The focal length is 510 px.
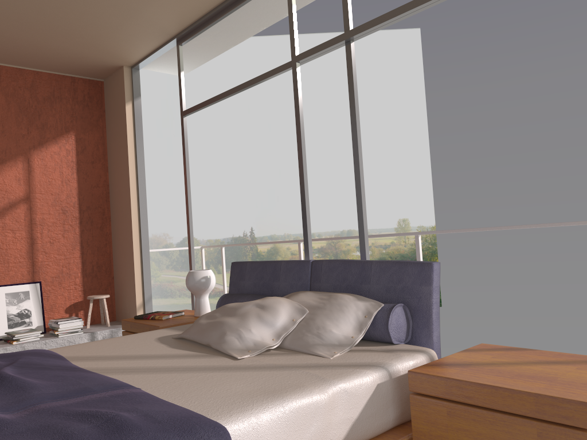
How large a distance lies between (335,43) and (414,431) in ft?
8.15

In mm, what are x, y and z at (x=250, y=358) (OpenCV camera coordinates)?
(-191, 619, 2273)

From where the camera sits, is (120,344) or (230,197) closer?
(120,344)

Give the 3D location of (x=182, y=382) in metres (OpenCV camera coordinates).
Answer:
(-0.42, 0.62, 1.94)

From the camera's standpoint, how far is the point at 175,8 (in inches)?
174

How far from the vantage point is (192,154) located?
22.6 metres

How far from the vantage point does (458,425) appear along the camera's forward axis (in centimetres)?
176

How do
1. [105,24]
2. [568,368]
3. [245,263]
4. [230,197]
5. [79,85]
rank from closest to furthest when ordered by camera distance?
1. [568,368]
2. [245,263]
3. [105,24]
4. [79,85]
5. [230,197]

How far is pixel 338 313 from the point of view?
7.96 feet

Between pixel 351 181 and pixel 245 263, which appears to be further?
pixel 351 181

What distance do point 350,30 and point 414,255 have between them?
20301 mm

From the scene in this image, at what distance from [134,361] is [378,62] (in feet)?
74.2

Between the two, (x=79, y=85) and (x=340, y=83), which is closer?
(x=79, y=85)

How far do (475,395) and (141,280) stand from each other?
14.9 feet

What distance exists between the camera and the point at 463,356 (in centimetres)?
208

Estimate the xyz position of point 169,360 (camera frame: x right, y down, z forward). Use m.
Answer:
(-0.57, 0.65, 2.35)

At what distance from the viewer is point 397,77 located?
23088 millimetres

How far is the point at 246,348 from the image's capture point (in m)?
2.37

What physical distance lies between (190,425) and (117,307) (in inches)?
192

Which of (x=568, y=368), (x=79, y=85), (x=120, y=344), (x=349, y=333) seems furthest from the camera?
(x=79, y=85)

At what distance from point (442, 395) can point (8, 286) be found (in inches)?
193

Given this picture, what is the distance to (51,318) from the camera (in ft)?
18.2

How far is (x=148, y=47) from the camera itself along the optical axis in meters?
5.23
